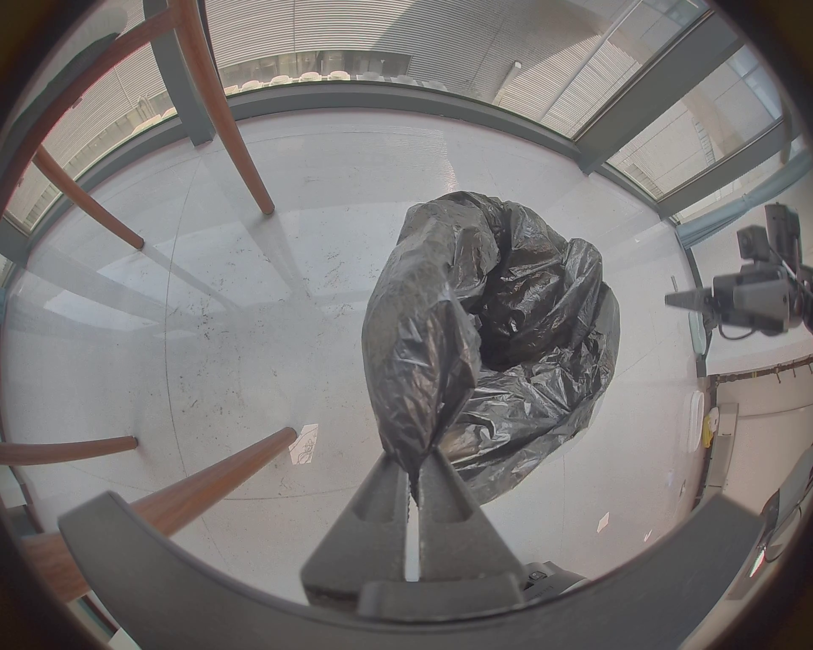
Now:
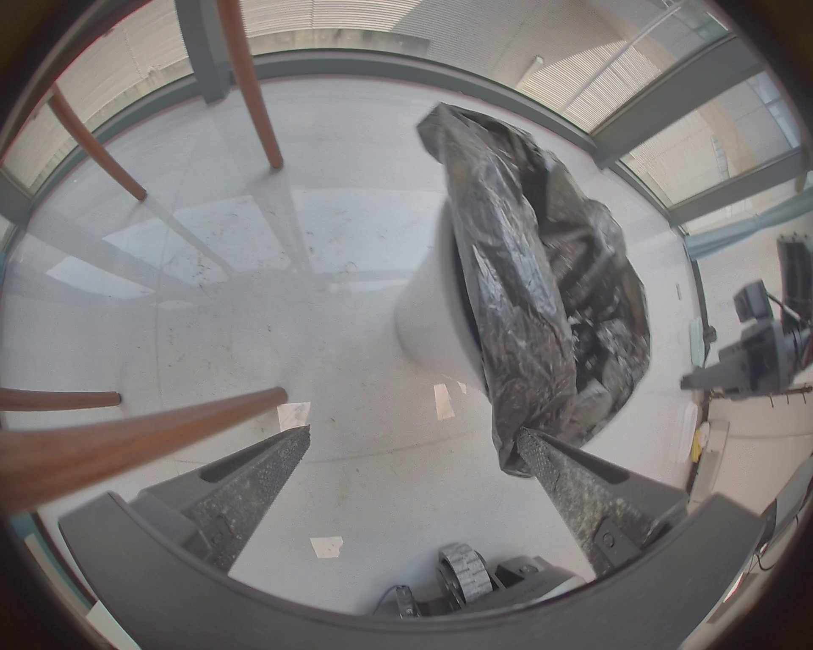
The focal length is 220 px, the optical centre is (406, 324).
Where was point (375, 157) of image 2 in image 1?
[364, 195]
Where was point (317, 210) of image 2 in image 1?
[312, 255]
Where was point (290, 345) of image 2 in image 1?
[296, 387]
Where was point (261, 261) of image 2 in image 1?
[262, 309]
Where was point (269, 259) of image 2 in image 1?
[269, 306]
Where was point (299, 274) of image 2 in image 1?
[299, 320]
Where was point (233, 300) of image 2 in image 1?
[238, 347]
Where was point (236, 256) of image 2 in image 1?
[237, 304]
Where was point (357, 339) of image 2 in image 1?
[359, 378]
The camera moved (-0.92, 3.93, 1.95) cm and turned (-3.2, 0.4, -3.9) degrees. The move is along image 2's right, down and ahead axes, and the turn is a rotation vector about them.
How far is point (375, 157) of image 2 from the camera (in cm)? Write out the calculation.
Match in image 1: (364, 195)
Lens distortion: too large to triangulate
Depth by eye ≈ 36.5 cm
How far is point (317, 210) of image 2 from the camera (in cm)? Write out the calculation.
Match in image 1: (312, 255)
Lens distortion: too large to triangulate
Depth by eye ≈ 32.7 cm
